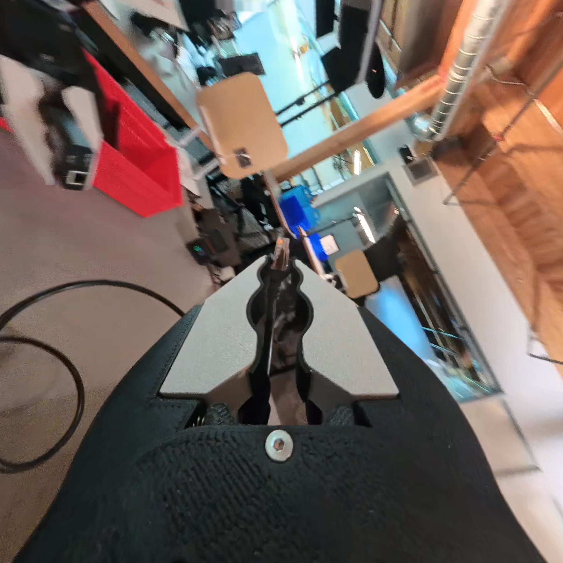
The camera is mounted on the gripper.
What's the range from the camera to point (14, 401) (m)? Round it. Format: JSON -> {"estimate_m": 0.26}
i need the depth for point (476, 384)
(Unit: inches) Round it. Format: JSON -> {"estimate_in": 134}
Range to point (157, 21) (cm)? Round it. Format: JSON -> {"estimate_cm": 70}
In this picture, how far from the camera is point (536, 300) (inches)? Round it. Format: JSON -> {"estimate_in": 124}
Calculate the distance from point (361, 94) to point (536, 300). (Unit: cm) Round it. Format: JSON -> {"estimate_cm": 427}
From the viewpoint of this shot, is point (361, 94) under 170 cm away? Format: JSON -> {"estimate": false}
